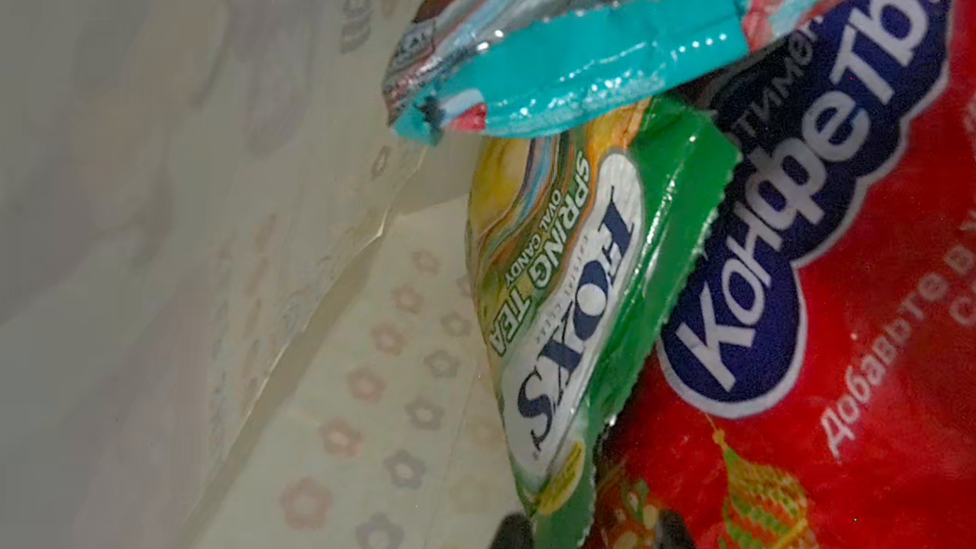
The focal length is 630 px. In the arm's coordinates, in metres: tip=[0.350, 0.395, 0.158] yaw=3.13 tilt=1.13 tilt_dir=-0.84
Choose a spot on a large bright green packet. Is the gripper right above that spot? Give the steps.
Large bright green packet: at (594, 202)
Spot straight below the gripper: (795, 502)
Gap right in the picture ≈ -0.023 m
Gap up in the picture ≈ 0.057 m
Picture right, in the arm's axes = (cos(yaw), sin(yaw)) = (cos(3.13), sin(3.13)) = (-1.000, 0.012)
Picture up, in the arm's axes = (-sin(yaw), cos(yaw)) = (-0.012, -1.000)
Move = gap right × picture right + gap up × picture up = -0.023 × (-1.000, 0.012) + 0.057 × (-0.012, -1.000) = (0.022, -0.057) m
Target = tip + move = (0.350, 0.395) + (0.022, -0.057) = (0.372, 0.338) m
Distance to move = √(0.022² + (-0.057)²) = 0.061 m
Lined up (within 0.02 m)? 0.061 ≥ 0.02, so no
